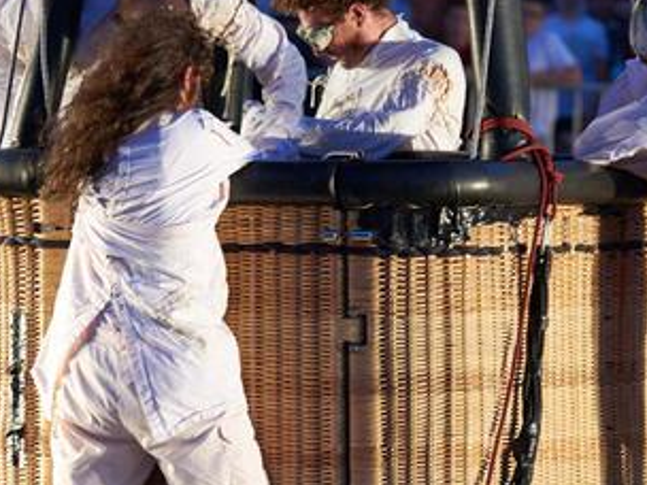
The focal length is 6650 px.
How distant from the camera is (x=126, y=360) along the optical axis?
50.1ft

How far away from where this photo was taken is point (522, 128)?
1641 cm

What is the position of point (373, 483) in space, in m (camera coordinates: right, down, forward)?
(0.12, 0.57, 15.80)

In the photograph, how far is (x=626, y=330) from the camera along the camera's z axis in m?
16.7

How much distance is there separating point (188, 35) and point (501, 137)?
1.22m

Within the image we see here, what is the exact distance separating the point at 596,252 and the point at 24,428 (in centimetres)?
149

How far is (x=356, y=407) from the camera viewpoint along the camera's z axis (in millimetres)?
15781

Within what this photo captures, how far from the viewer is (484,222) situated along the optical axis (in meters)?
15.9

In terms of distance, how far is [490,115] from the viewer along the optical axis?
54.3 ft

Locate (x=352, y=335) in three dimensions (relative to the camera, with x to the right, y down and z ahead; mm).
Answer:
(68, 219, 15742)

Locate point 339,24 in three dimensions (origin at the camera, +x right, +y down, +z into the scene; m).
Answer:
(0.04, -0.55, 16.83)

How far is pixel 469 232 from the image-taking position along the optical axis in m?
15.9

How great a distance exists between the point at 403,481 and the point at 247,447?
1.53 ft

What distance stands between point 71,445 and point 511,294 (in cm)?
118

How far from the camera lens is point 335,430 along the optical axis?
623 inches

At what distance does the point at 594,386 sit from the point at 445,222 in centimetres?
97

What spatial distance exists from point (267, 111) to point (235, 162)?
1337 millimetres

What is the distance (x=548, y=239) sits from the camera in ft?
52.9
